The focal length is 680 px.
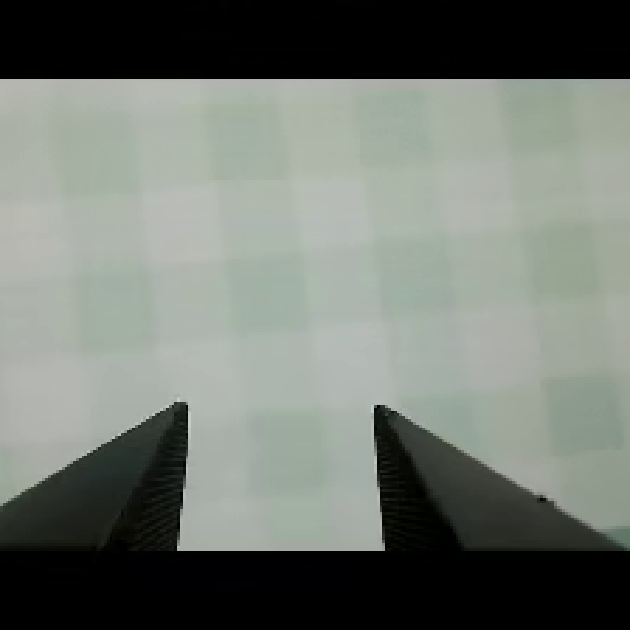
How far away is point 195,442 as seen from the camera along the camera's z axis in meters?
0.338

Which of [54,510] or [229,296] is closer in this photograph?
[54,510]

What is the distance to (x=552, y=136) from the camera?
352mm

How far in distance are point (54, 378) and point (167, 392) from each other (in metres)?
0.056

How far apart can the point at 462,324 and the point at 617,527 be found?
131 mm

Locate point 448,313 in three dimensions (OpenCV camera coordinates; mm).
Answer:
(80, -6, 347)

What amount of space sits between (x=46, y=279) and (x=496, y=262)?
0.749 ft

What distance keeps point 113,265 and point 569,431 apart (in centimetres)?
24.7

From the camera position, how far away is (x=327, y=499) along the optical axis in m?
0.340

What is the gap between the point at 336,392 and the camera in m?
0.343

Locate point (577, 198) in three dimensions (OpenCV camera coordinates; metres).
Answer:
(0.148, -0.067, 0.352)

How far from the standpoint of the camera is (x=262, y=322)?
0.341m

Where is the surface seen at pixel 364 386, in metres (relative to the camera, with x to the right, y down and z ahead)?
(0.036, 0.031, 0.343)

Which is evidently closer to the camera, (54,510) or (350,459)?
(54,510)

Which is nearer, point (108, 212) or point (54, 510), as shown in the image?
point (54, 510)

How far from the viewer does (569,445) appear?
0.348m

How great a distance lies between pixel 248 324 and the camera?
341 millimetres

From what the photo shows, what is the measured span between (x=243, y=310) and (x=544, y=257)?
15.8cm

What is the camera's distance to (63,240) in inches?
13.28

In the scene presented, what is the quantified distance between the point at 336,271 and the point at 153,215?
9.6cm

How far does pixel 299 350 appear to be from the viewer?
1.123ft
